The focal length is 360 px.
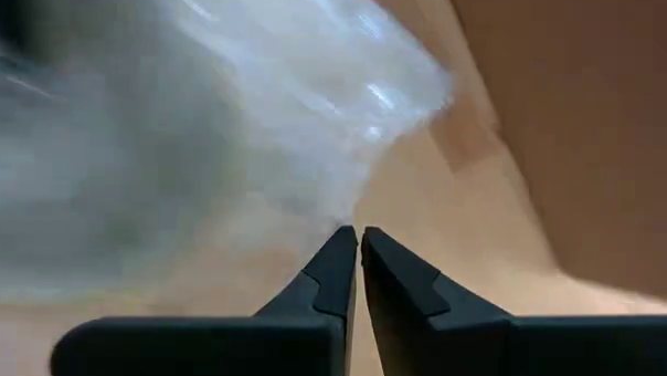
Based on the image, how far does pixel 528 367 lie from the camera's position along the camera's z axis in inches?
1.48

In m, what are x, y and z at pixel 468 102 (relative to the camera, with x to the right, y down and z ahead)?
(0.079, -0.050, 0.209)

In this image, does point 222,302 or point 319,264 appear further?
point 222,302

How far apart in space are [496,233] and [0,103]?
243 millimetres

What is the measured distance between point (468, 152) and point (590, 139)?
58mm

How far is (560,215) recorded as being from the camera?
20.6cm

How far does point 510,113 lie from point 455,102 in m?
0.033

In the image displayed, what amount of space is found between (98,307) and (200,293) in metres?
0.043

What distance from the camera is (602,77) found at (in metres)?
0.160

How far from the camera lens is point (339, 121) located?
0.180m

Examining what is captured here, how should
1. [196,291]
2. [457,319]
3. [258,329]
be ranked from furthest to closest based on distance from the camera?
[196,291] > [457,319] > [258,329]

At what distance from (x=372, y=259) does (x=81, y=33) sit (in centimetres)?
15.6

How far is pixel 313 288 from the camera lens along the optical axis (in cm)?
6.8

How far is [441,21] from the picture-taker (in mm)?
209

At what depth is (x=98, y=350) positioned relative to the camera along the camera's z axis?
3.6cm

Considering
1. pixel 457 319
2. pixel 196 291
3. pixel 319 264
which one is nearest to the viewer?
pixel 457 319

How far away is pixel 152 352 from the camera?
3.6 centimetres

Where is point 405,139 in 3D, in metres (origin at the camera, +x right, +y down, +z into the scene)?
(0.040, -0.026, 0.196)

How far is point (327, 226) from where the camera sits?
0.581 ft

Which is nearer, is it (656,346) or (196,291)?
(656,346)

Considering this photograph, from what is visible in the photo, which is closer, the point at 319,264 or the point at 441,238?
the point at 319,264

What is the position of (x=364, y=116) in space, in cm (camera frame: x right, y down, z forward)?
(1.6, -3.7, 18.5)

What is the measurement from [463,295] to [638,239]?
0.167 metres
